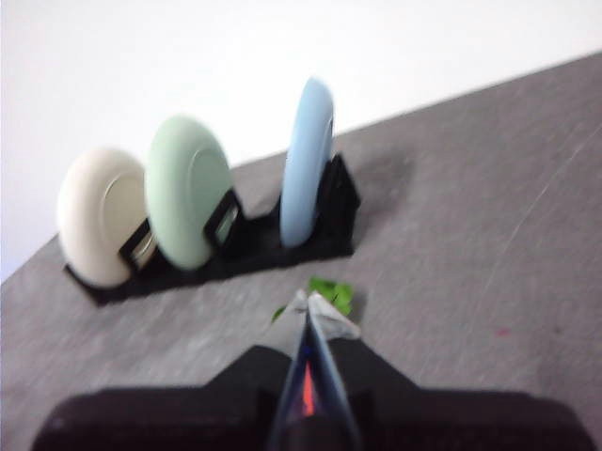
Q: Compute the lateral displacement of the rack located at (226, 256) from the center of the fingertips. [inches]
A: left 4.1
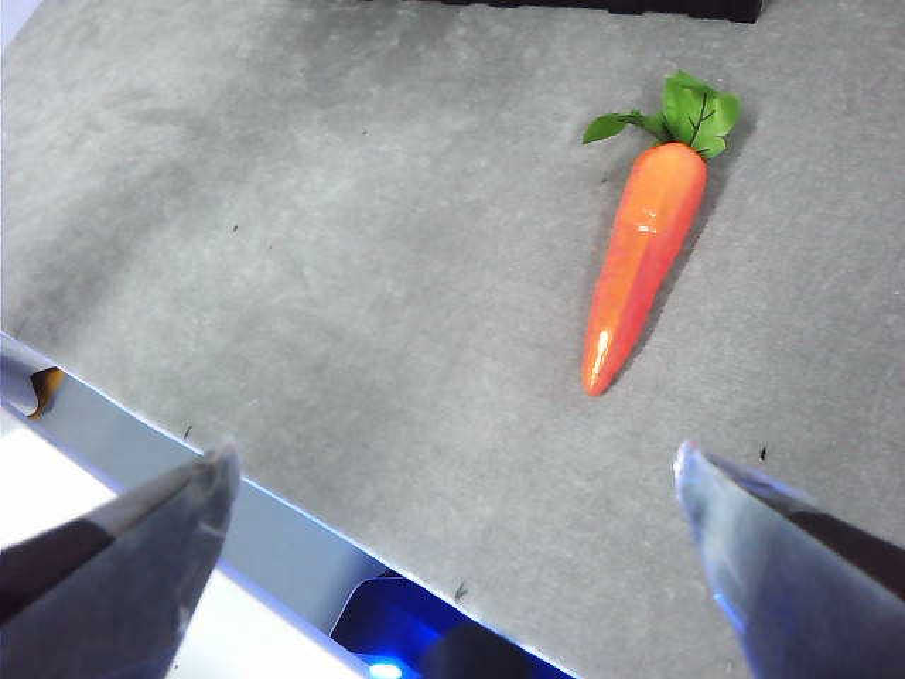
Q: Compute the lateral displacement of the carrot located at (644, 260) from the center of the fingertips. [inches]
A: right 3.7
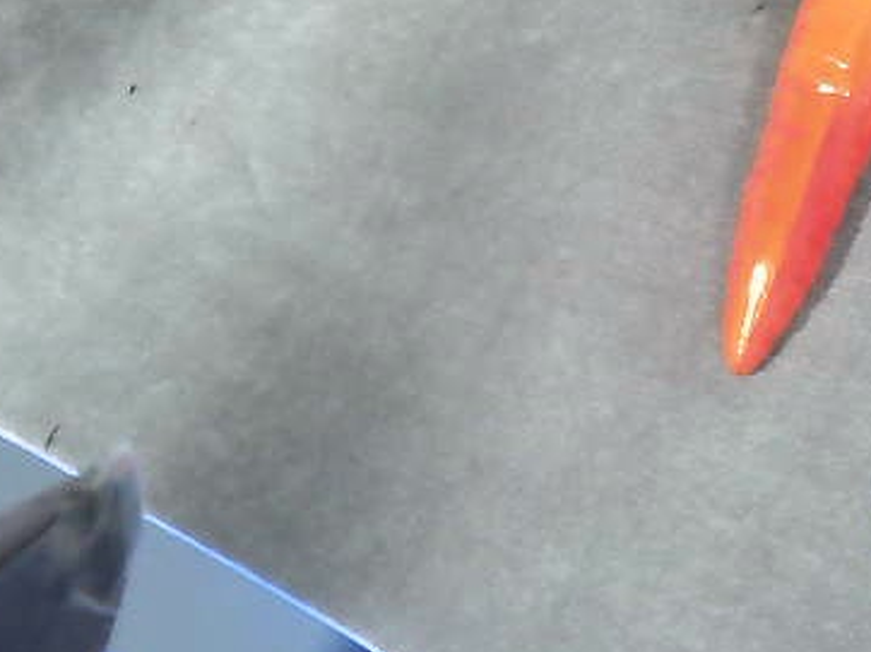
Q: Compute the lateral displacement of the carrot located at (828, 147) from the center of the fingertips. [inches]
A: right 3.7
